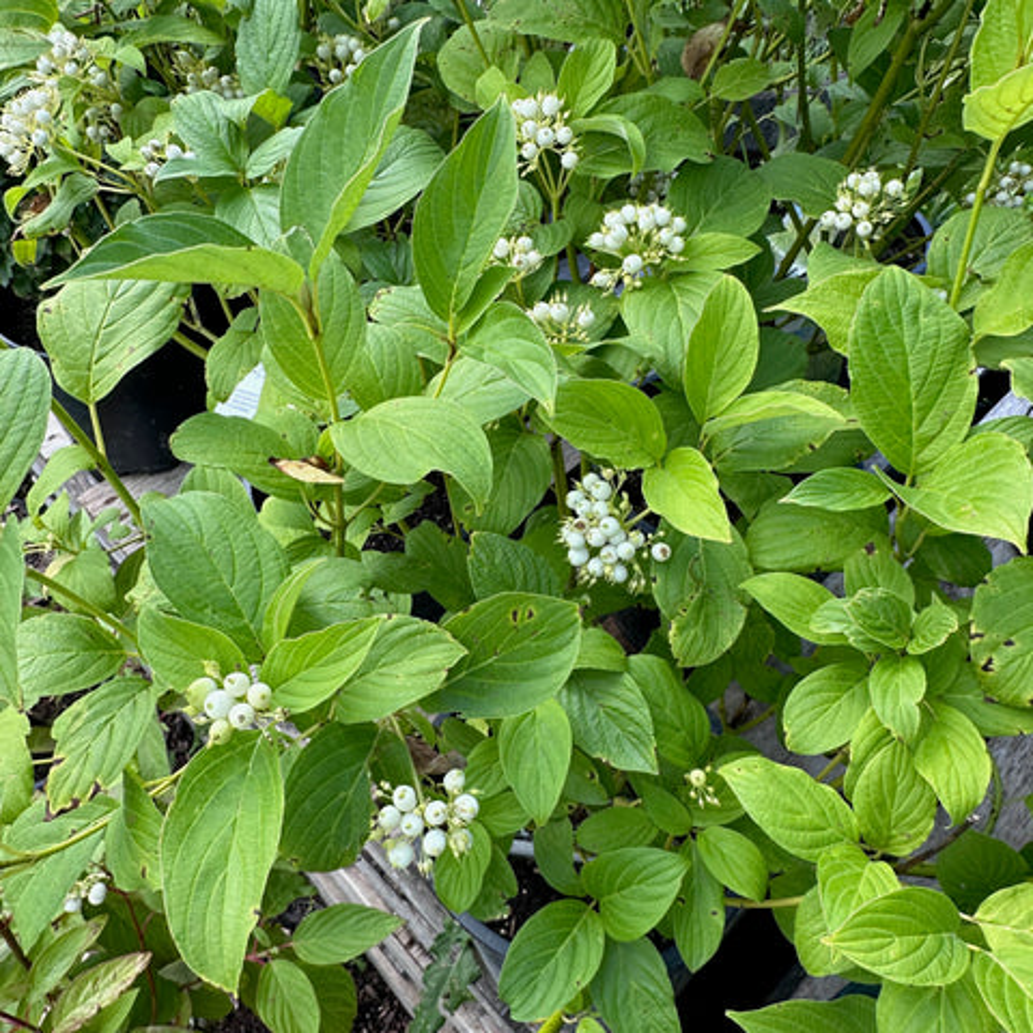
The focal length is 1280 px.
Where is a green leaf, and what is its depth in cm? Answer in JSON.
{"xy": [220, 853], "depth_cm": 49.2}
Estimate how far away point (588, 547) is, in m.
0.68
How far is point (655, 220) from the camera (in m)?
0.68
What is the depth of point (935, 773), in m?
0.60
